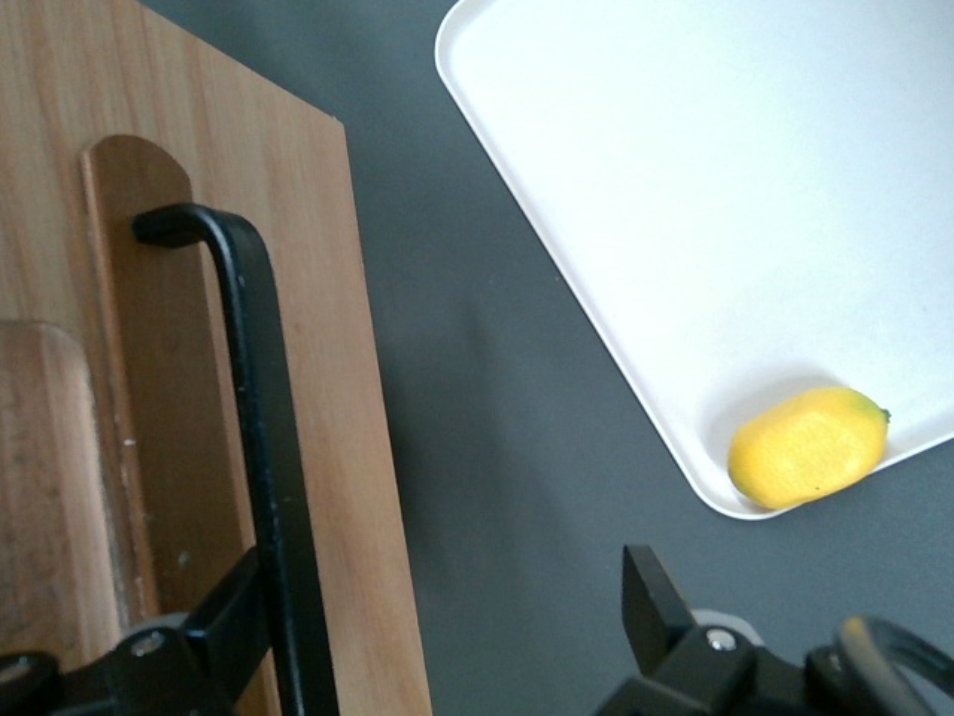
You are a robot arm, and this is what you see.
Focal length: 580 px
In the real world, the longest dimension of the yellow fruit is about 3.2 in.
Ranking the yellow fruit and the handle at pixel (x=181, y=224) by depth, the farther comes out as the yellow fruit.
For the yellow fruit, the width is 2.0 in.
